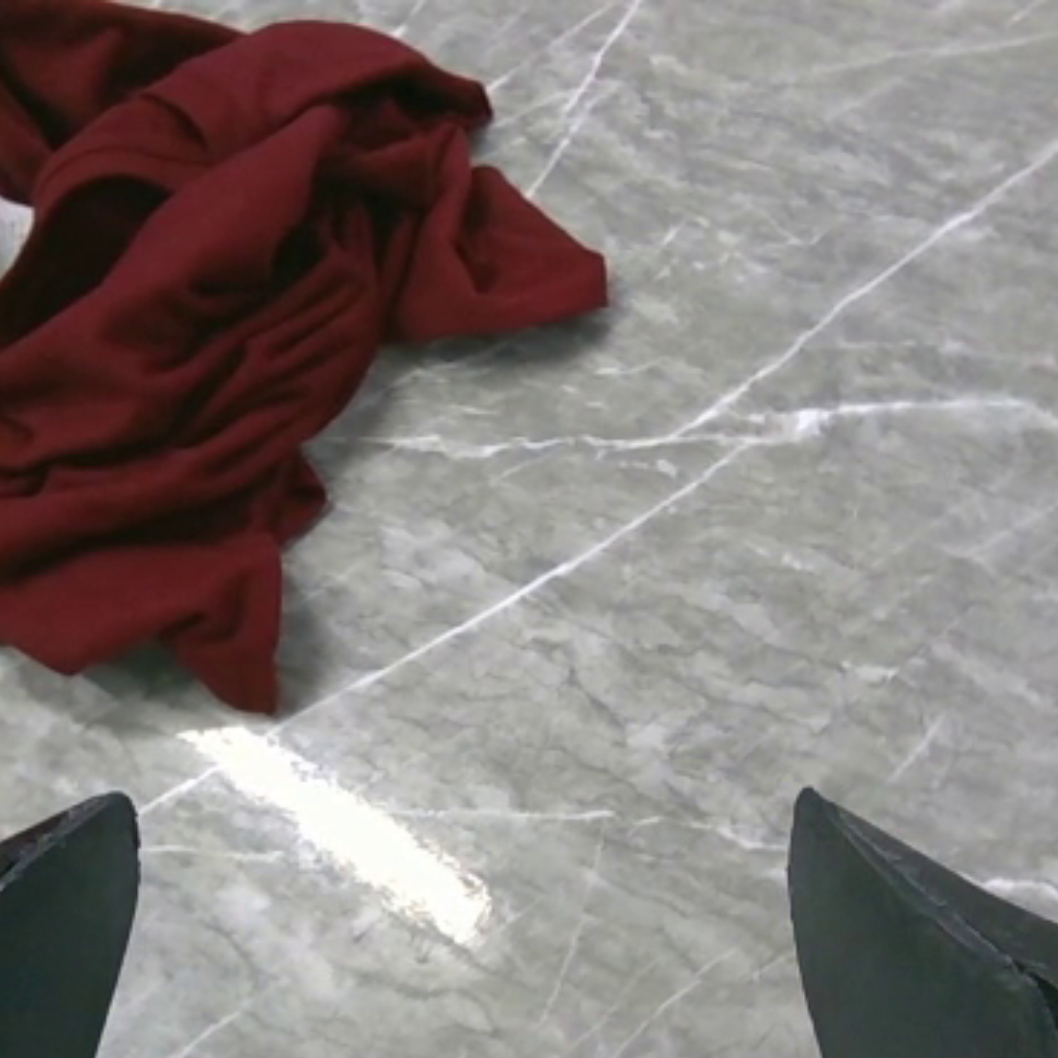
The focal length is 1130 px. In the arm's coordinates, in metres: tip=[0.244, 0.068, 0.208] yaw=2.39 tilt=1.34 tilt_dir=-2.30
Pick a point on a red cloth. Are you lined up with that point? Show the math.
Red cloth: at (260, 202)
Going straight down, the gripper lands at: (542, 1054)
Offset right in the image ≈ -0.087 m
Offset up in the image ≈ 0.262 m
Image right, in the arm's axes = (cos(yaw), sin(yaw)) = (cos(2.39), sin(2.39)) = (-0.731, 0.683)
Image up, in the arm's axes = (-sin(yaw), cos(yaw)) = (-0.683, -0.731)
Move = offset right × image right + offset up × image up = -0.087 × (-0.731, 0.683) + 0.262 × (-0.683, -0.731) = (-0.115, -0.251) m
New position = tip + move = (0.244, 0.068) + (-0.115, -0.251) = (0.129, -0.183) m
Distance to move = √((-0.115)² + (-0.251)²) = 0.276 m
Lined up (within 0.02 m)? 0.276 ≥ 0.02, so no
